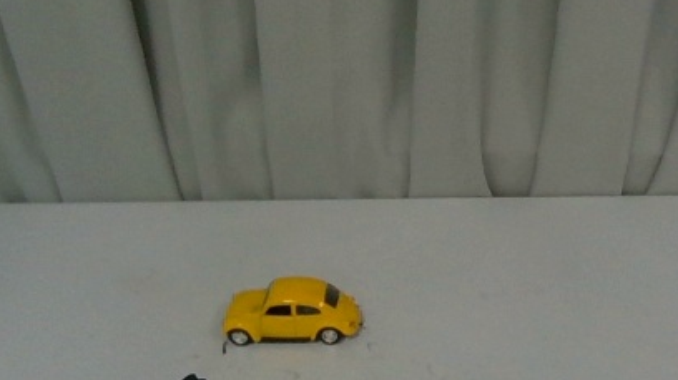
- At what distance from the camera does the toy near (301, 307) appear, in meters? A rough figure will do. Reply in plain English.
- The estimated depth of the toy near (301, 307) from the camera is 0.47 m.
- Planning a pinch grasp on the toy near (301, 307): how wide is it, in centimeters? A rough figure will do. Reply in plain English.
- Measured across, the toy near (301, 307) comes to 5 cm.
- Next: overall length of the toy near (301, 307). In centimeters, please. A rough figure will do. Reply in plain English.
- At full length, the toy near (301, 307) measures close to 10 cm.
